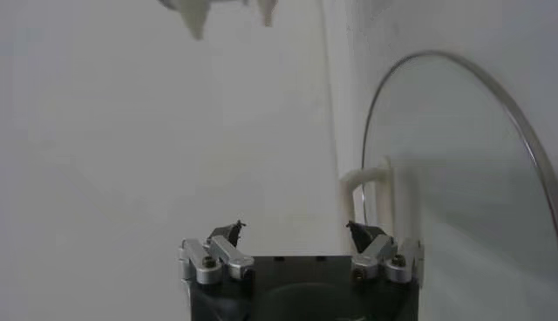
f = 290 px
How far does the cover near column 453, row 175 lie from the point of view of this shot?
Approximately 0.219 m.
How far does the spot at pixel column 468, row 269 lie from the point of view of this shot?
Approximately 0.208 m.
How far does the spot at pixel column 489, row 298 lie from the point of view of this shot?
Approximately 0.188 m.
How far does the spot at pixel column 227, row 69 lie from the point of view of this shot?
Approximately 0.591 m.
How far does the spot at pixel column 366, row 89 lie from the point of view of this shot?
Approximately 0.385 m.
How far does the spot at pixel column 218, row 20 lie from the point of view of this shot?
Approximately 0.589 m.
